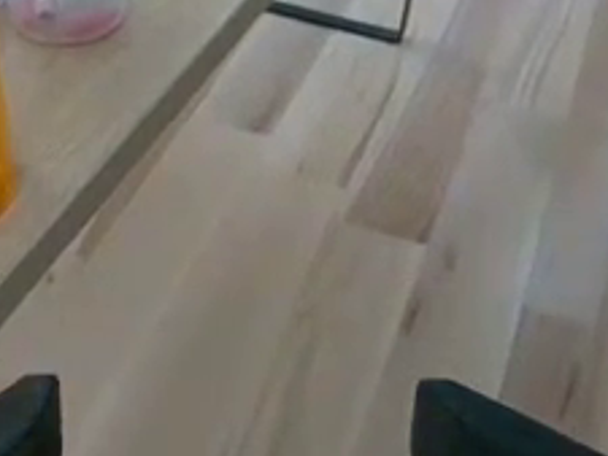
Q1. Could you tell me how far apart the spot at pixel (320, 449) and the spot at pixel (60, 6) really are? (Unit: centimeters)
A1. 18.3 centimeters

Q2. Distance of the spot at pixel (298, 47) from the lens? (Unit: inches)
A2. 20.1 inches

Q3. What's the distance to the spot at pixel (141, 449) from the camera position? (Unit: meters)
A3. 0.315 meters

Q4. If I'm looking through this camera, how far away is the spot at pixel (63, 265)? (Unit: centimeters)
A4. 37.7 centimeters

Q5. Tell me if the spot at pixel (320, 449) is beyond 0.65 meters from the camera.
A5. no

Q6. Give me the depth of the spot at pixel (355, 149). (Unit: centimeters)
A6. 44.7 centimeters

